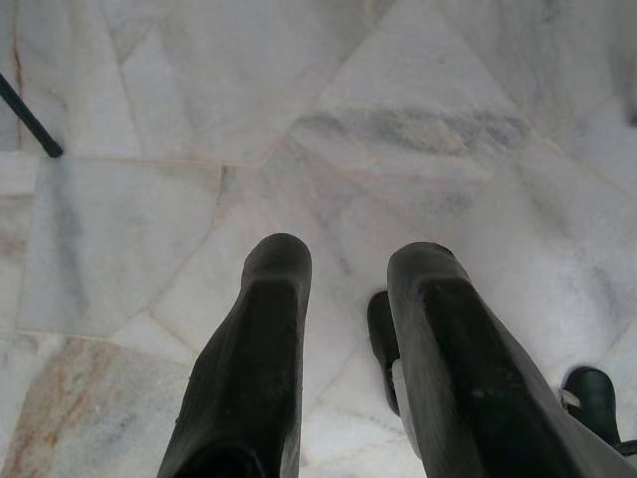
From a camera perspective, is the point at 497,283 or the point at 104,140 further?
the point at 104,140

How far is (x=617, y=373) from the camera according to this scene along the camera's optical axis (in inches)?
23.83

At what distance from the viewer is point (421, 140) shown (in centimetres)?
64.8

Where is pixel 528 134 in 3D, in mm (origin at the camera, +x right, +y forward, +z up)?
(326, 641, 163)

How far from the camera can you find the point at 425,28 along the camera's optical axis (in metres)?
0.666

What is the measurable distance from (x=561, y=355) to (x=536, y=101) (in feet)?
1.304

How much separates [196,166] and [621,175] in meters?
0.672

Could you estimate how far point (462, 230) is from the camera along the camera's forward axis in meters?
0.632

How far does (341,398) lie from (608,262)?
458 millimetres

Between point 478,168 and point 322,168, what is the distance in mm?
245

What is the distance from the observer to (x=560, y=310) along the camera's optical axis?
616 mm

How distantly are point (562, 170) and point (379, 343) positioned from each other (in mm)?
393

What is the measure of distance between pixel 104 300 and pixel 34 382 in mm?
171

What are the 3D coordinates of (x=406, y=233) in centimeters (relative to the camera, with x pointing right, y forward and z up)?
(13.2, 63.6, 0.6)

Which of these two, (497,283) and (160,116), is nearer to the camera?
(497,283)

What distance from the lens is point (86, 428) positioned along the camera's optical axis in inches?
25.07

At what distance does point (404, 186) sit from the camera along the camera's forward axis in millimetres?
643

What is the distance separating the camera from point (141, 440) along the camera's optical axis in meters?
0.631

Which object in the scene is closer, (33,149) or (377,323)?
(377,323)

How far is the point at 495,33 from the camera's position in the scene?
66.0 centimetres

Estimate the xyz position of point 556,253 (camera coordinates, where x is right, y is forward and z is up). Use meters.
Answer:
(0.362, 0.623, -0.024)
